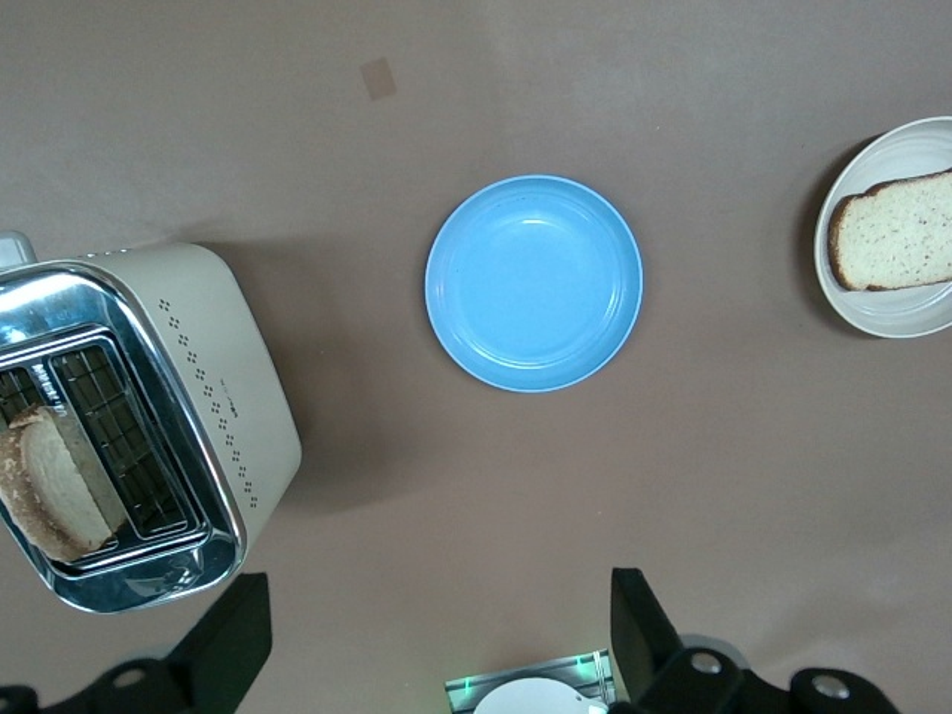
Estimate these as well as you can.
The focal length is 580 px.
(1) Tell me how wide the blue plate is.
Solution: Roughly 19.8 cm
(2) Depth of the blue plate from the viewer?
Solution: Roughly 53.5 cm
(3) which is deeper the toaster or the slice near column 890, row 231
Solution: The slice
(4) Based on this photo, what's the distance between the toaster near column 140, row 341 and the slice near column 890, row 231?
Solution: Roughly 62.8 cm
